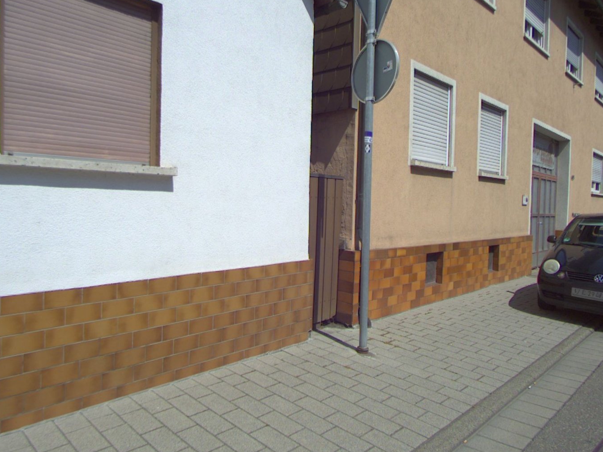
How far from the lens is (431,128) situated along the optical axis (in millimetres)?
6795

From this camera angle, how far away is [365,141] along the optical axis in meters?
5.27

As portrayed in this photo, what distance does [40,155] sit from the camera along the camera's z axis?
3003 millimetres

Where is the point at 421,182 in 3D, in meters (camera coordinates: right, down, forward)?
(1.72, -0.61, 6.52)

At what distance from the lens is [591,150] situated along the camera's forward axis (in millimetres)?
14253

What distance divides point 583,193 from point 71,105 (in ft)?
48.1

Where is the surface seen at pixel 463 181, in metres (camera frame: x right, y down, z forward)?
(2.68, -0.73, 7.60)

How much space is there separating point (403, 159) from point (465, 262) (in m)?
2.47

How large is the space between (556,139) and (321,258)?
33.8 feet

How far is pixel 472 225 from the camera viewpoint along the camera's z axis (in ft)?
26.1

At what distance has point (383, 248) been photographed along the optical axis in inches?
224

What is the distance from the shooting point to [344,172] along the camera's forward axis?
5.46 meters

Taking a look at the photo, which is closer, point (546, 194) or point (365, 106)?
point (365, 106)

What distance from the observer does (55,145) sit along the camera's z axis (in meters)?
2.83

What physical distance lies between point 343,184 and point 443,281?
2653 millimetres

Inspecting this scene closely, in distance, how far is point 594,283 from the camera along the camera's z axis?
237 inches

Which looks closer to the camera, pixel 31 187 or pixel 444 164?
pixel 31 187

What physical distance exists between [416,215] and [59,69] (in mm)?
4935

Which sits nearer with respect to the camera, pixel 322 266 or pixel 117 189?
pixel 117 189

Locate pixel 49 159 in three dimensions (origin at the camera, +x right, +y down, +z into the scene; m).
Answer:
(-1.83, -0.46, 3.09)

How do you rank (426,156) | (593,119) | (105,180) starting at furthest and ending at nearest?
(593,119) > (426,156) > (105,180)

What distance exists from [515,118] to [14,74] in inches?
357

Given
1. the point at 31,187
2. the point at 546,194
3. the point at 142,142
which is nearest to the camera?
the point at 31,187
